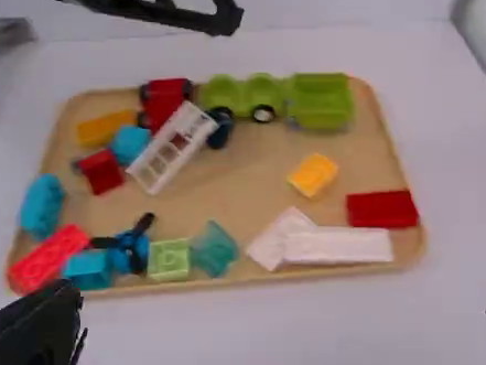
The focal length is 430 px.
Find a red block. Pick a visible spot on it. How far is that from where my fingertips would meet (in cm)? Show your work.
Where the fingertips would meet: at (287, 301), depth ≈ 9.5 cm
Red block: at (381, 210), depth ≈ 40.9 cm
Forward = object depth − fingertip depth = 40.9 − 9.5 = 31.4 cm
Right of the fingertips ≈ 9.1 cm
Down from the fingertips ≈ 2.9 cm
Straight-line distance = √(forward² + right² + down²) = √(31.4² + 9.1² + 2.9²) = 32.8 cm
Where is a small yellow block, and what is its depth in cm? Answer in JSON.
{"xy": [314, 174], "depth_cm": 43.9}
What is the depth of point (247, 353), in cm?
34.3
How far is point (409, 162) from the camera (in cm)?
48.1
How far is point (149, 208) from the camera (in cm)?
43.1
